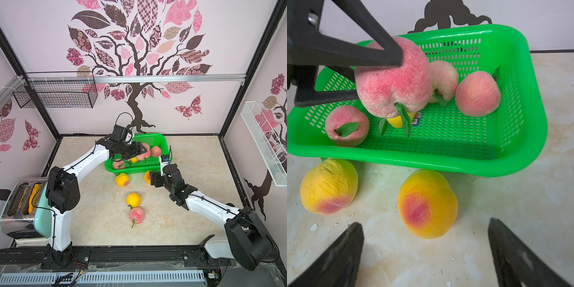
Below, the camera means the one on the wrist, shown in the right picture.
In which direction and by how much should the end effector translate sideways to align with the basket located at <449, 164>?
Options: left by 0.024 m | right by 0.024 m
right by 0.024 m

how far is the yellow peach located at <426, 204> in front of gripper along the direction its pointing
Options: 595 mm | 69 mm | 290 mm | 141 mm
69 mm

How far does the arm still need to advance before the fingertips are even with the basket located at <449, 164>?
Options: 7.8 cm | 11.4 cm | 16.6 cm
7.8 cm

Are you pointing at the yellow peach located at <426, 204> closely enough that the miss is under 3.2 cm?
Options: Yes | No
No

